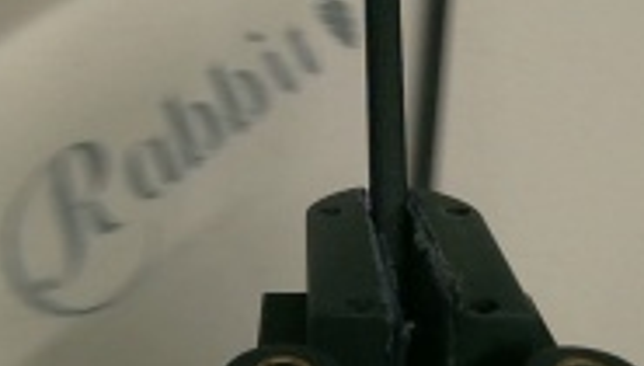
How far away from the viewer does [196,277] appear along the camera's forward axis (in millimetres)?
152

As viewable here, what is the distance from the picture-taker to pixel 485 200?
17.2 centimetres

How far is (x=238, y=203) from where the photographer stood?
16.1cm

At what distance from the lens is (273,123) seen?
0.559 feet

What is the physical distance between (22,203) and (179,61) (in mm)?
47

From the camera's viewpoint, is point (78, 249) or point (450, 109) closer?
point (78, 249)

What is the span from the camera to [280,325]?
3.35 inches

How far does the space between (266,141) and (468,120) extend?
4.9 cm

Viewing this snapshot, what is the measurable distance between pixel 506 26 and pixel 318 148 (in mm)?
64

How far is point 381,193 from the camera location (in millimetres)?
100

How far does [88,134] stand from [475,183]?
8.6cm

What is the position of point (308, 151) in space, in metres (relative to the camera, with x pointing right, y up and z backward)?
(-0.003, 0.007, -0.169)

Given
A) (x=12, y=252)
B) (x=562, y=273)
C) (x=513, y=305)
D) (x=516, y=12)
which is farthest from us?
(x=516, y=12)

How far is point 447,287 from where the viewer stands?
7.8 cm

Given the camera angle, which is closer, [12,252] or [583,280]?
[12,252]

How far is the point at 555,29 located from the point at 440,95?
0.134 ft

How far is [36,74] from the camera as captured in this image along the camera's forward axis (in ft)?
0.538

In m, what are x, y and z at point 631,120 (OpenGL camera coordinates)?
(0.078, 0.016, -0.190)

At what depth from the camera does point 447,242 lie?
0.087 m

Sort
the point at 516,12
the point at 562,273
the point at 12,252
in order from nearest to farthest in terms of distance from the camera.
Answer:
the point at 12,252 < the point at 562,273 < the point at 516,12

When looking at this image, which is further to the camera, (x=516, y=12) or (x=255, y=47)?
(x=516, y=12)

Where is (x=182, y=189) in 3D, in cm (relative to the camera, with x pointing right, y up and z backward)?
(-2.9, -0.2, -15.9)
